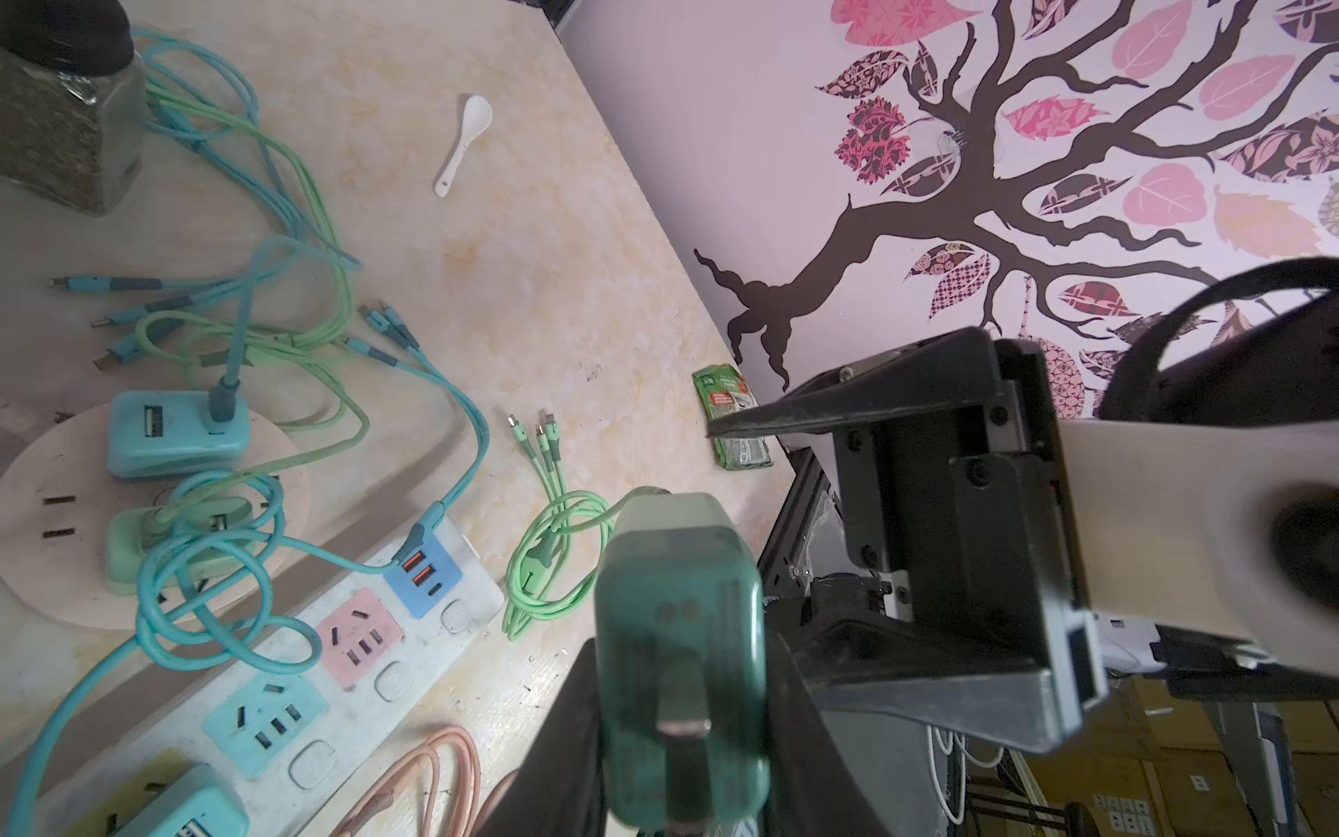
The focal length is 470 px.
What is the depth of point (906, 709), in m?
0.115
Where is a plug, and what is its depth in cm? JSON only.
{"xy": [681, 636], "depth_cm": 7.2}
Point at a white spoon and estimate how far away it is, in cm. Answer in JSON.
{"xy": [465, 141], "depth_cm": 44.3}
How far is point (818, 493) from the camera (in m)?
0.746
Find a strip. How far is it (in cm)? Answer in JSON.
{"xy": [434, 653], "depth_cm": 27.2}
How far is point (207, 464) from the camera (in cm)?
20.9
